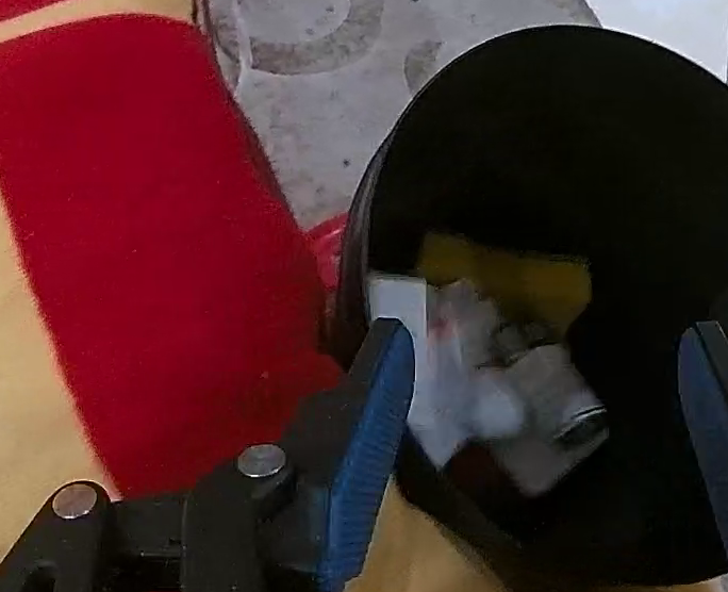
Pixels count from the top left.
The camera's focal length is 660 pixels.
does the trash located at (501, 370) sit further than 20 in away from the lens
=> No.
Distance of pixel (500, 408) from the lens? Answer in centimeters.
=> About 31.5 cm from the camera.
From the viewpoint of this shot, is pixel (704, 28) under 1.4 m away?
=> Yes.
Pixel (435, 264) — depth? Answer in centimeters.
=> About 34.6 cm.
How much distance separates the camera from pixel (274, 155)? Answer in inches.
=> Its depth is about 27.7 in.
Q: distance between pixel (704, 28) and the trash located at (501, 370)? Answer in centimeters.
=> My estimate is 91.7 cm.
